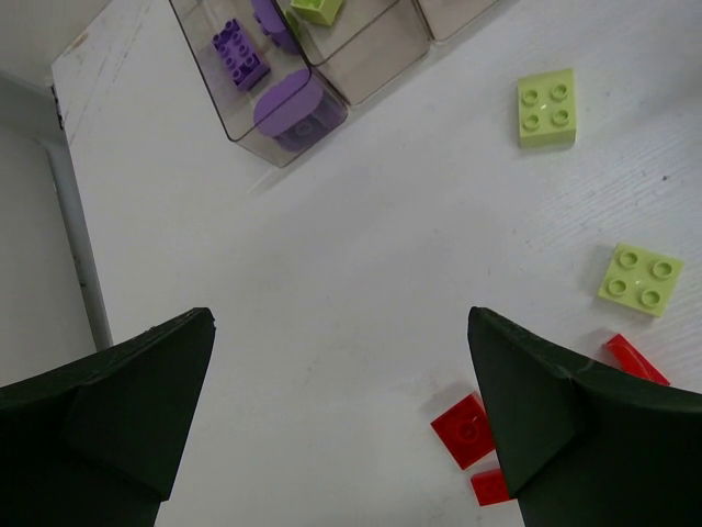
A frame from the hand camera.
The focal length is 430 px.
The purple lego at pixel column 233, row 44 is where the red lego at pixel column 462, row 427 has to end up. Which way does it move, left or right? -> left
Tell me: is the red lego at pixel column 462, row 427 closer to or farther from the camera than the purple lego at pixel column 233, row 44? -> closer
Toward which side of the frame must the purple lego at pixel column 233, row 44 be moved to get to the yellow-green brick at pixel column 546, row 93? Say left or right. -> right
